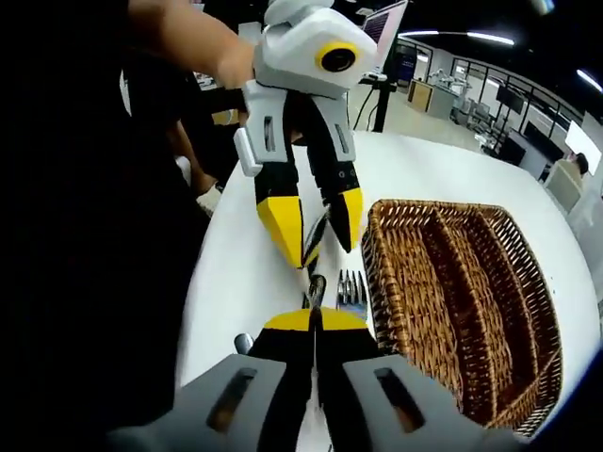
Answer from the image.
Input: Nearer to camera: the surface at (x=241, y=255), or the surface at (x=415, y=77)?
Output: The surface at (x=241, y=255).
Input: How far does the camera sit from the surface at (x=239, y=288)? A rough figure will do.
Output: Roughly 18 cm.
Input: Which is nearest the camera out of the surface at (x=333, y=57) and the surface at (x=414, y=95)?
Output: The surface at (x=333, y=57).
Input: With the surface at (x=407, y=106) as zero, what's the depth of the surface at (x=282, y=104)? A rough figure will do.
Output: Roughly -380 cm.
